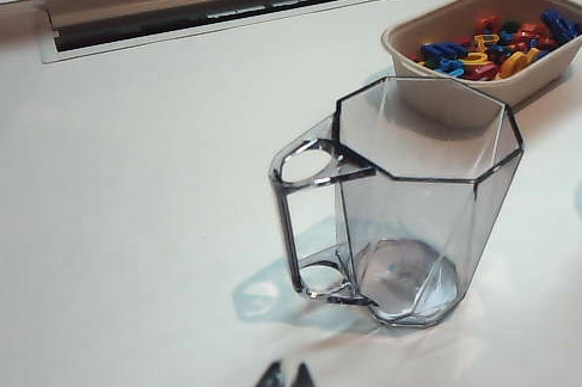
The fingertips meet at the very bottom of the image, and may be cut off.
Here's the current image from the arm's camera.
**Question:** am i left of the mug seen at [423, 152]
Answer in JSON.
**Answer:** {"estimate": true}

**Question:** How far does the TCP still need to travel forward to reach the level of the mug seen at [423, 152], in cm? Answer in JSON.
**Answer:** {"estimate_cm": 17.7}

